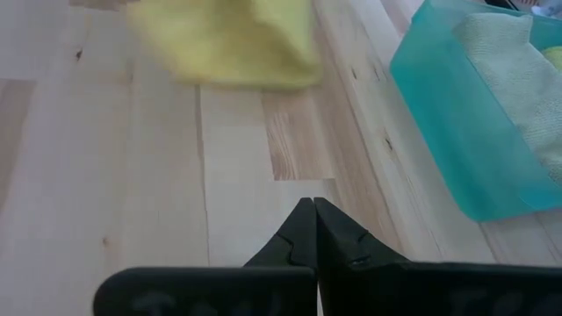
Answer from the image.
the yellow towel seen at <229, 42> from fingertips, gripper axes ... Left by 5.4 centimetres, up by 6.3 centimetres, forward by 15.5 centimetres.
claw alignment to the pale green towel seen at <520, 75> ... Right by 19.7 centimetres, up by 3.8 centimetres.
remaining TCP advance to the pale green towel seen at <520, 75> ... 16.0 centimetres.
